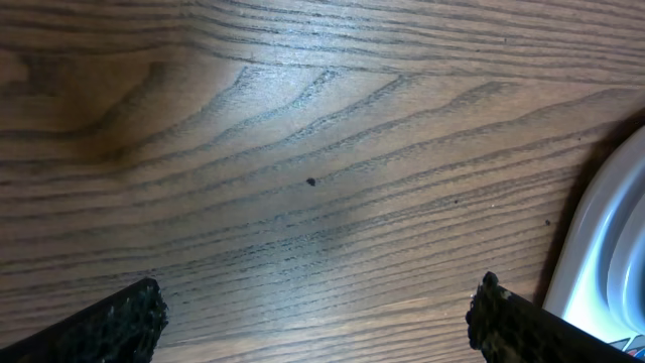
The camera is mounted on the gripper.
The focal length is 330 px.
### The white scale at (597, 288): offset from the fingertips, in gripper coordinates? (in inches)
right 6.7 inches, down 3.0 inches and forward 3.2 inches

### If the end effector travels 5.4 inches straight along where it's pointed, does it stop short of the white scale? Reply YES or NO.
NO

